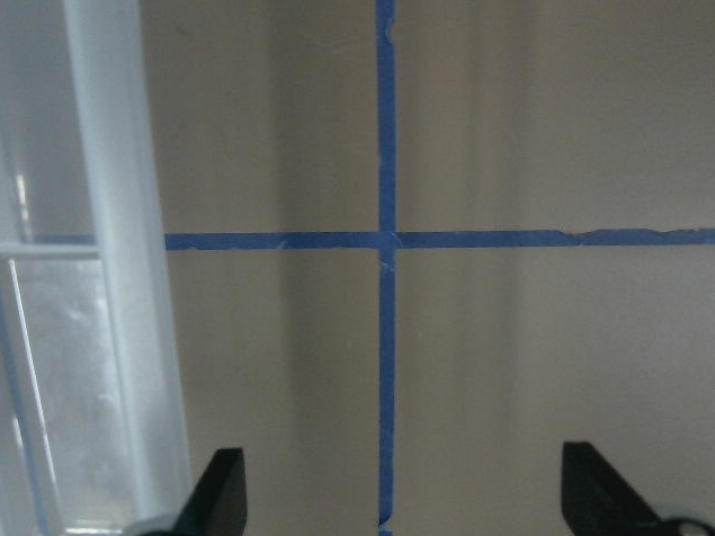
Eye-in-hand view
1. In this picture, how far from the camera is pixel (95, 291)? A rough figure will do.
32 centimeters.
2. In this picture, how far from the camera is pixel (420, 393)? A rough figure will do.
34 centimeters.
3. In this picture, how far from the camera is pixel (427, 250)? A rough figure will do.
31 centimeters.
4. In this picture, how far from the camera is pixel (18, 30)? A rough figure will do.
28 centimeters.
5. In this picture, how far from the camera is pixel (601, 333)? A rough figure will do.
33 centimeters.
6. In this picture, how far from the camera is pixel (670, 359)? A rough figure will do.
33 centimeters.
